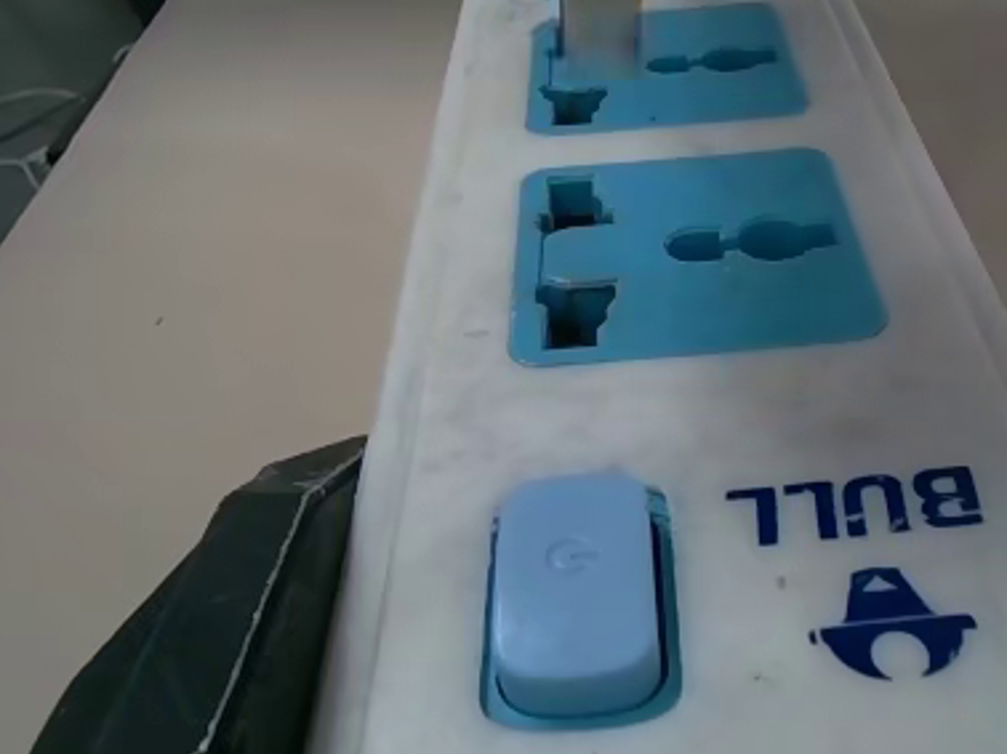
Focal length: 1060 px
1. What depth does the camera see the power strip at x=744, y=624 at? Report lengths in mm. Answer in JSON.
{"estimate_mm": 66}
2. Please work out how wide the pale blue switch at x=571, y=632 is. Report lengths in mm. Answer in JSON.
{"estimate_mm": 10}
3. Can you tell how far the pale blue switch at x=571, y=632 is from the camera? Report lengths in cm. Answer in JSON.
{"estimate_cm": 6.4}
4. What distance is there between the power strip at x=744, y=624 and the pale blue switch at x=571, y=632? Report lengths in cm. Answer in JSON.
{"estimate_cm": 1.1}
